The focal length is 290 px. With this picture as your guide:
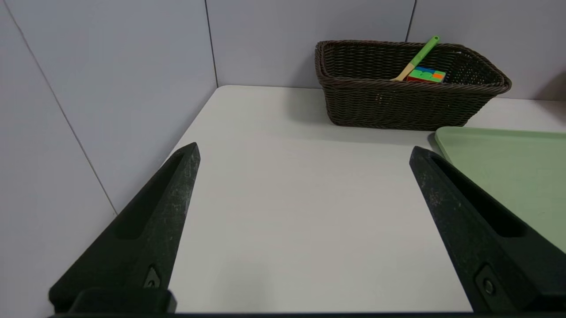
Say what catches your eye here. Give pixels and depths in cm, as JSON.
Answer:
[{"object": "green-handled spatula", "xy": [417, 56], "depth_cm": 54.0}, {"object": "multicoloured puzzle cube", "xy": [426, 74], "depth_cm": 51.9}, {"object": "pale green tray", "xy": [509, 154], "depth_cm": 43.6}]

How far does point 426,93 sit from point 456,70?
185 millimetres

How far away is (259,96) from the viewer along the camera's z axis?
24.17 inches

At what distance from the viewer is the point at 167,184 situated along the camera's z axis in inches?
3.71

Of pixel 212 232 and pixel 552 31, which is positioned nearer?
pixel 212 232

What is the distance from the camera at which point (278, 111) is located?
1.832ft

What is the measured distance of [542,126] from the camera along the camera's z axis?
508 millimetres

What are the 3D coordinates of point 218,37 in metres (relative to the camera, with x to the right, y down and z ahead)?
(-0.135, -0.260, 0.599)

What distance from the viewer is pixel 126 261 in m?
0.067

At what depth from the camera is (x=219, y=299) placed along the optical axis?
266 mm

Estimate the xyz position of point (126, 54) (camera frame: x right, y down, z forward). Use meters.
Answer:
(-0.188, -0.128, 0.340)

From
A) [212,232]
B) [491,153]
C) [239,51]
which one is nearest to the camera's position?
[212,232]

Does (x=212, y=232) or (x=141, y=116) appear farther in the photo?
(x=141, y=116)

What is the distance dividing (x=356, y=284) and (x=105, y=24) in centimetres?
37.5

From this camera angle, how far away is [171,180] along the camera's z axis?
0.312 ft

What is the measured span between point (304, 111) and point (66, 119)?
0.388 metres

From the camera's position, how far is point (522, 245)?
72mm

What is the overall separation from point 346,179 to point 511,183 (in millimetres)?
225
